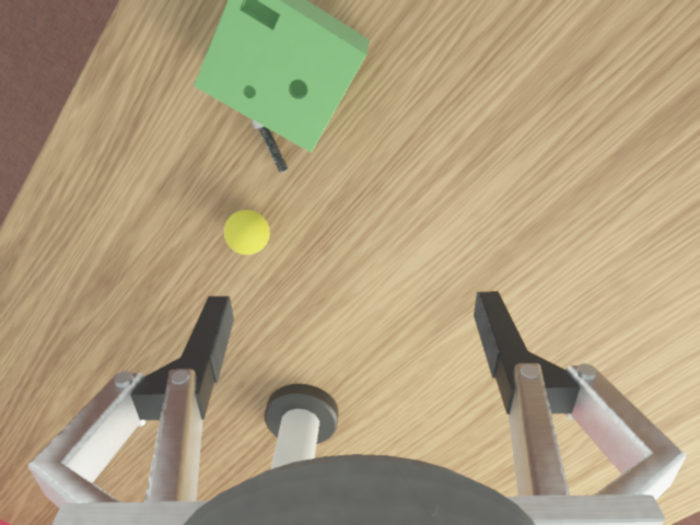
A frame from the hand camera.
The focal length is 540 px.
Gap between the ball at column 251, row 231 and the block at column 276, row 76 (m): 0.096 meters
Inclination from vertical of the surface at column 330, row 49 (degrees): 90 degrees
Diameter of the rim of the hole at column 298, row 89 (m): 0.015 meters
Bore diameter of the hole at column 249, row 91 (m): 0.010 meters
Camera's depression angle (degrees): 58 degrees
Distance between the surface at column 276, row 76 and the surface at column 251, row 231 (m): 0.150 meters
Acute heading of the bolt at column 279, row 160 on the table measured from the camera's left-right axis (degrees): 68 degrees
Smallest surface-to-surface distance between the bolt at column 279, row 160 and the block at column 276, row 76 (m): 0.009 meters
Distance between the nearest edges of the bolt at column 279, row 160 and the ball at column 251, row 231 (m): 0.045 meters
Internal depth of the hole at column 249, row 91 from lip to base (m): 0.005 meters
